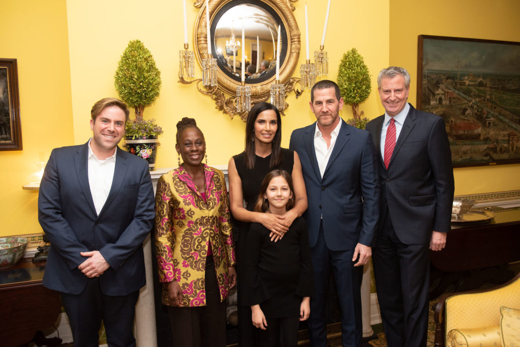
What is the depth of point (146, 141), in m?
2.36
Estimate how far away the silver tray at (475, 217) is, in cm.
325.2
